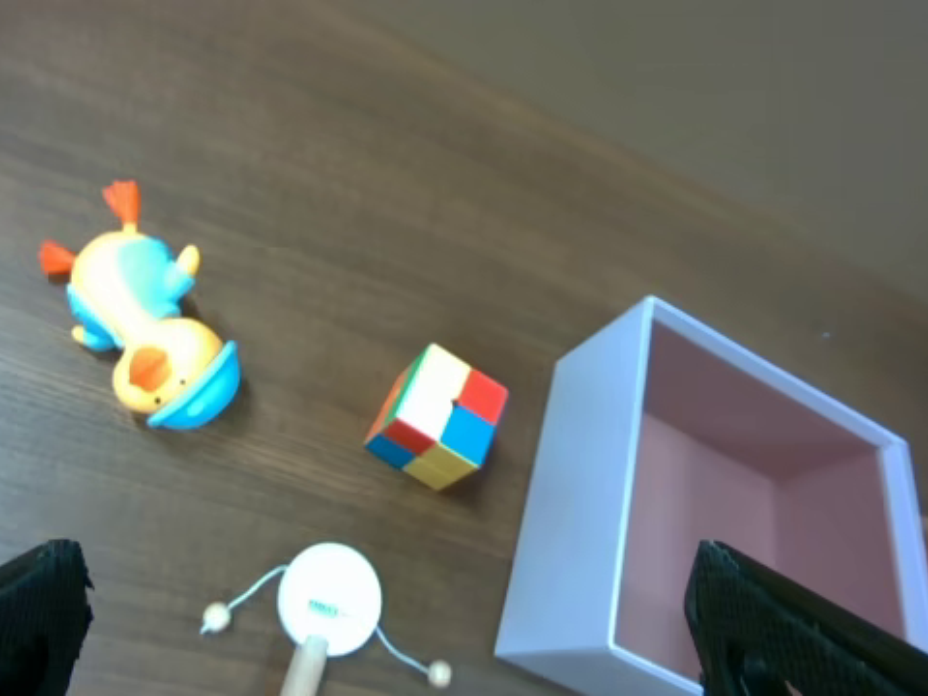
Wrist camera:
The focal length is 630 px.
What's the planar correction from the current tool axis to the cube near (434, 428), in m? It's 0.022 m right and 0.100 m down.
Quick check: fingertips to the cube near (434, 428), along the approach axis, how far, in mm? 192 mm.
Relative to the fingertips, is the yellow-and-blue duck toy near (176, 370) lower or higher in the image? The yellow-and-blue duck toy near (176, 370) is higher in the image.
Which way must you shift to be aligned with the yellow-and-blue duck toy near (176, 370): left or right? That's left.
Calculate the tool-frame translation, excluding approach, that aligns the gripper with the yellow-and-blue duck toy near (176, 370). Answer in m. It's 0.095 m left and 0.059 m down.
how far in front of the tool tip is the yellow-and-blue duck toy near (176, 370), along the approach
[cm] The yellow-and-blue duck toy near (176, 370): 17.6 cm.
